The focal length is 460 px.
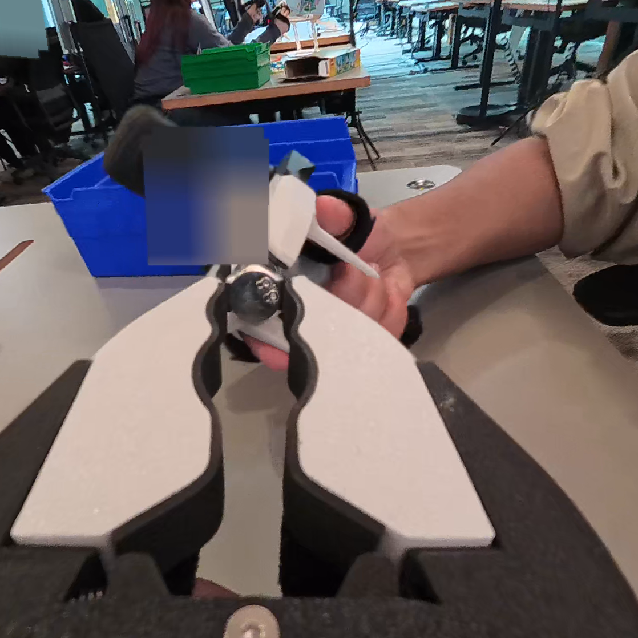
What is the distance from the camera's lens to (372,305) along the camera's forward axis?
0.260 metres

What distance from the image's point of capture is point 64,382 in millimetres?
83

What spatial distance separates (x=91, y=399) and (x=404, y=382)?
0.195 feet

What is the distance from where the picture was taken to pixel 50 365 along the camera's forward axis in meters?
0.353

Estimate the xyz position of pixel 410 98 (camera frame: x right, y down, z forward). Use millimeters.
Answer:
(845, -2136, 4601)

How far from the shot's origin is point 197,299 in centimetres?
11.1

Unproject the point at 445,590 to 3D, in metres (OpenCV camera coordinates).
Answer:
(0.015, 0.034, 0.060)

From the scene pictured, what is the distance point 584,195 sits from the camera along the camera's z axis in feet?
1.276

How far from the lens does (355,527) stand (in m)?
0.067

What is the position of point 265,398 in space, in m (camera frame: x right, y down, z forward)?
(-0.039, 0.055, 0.315)

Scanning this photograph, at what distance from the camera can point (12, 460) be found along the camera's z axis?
0.221ft

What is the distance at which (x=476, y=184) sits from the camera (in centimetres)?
39.3

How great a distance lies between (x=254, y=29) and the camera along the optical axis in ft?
9.255
